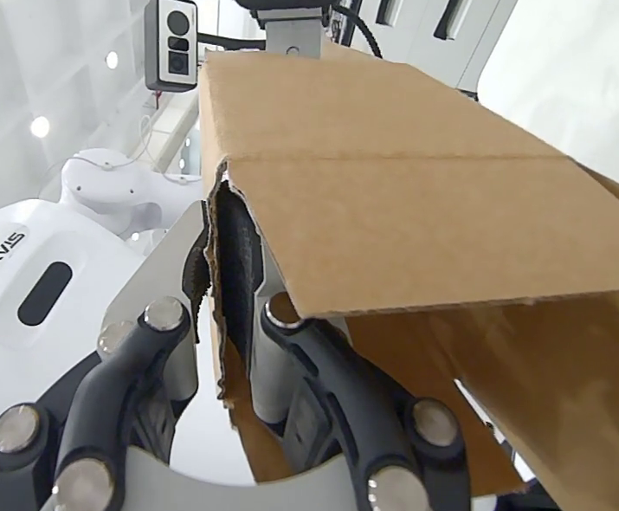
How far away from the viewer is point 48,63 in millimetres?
4365

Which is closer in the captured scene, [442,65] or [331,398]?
[331,398]

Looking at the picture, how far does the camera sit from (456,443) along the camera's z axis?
0.233ft

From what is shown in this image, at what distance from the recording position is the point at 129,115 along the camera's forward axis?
6.22 metres

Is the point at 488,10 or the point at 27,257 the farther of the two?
the point at 488,10

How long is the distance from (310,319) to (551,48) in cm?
55.9

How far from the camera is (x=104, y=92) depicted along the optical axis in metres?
5.52

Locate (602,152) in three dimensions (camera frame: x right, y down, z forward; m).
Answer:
(0.258, -0.090, 0.383)

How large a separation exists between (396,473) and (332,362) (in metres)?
0.02

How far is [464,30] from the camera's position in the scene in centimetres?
88.8

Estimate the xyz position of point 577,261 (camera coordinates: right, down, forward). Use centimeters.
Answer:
(5.7, 0.2, 9.6)

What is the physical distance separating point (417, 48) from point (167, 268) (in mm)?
1000

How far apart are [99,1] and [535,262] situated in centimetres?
675.3

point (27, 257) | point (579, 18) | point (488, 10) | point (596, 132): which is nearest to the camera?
point (27, 257)

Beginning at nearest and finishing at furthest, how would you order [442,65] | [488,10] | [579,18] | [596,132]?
1. [596,132]
2. [579,18]
3. [488,10]
4. [442,65]

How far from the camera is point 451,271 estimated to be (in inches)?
3.55

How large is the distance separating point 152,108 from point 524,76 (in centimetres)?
751.3

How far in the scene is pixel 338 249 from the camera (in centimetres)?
8.9

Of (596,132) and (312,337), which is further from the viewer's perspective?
(596,132)

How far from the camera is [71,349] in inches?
12.97

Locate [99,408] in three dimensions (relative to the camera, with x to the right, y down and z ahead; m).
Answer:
(-0.032, 0.024, 0.062)

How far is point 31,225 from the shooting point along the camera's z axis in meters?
0.38

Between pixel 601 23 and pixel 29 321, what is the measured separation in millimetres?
604
